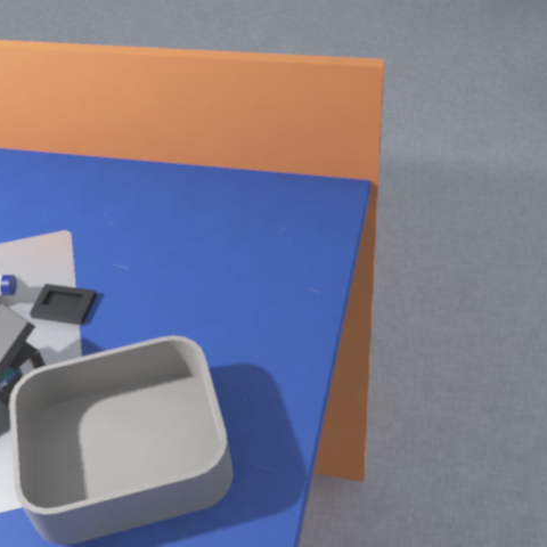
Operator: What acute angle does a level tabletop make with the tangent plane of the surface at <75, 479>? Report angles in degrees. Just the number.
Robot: 0
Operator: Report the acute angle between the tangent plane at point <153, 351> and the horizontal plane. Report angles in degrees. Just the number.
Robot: 90
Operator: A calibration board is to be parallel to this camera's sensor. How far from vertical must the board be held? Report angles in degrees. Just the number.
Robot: 47
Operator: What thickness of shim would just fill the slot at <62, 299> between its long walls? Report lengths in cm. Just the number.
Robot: 3
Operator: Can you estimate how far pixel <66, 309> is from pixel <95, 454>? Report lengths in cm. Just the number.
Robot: 23
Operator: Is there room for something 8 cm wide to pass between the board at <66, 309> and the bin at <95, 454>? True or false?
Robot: True
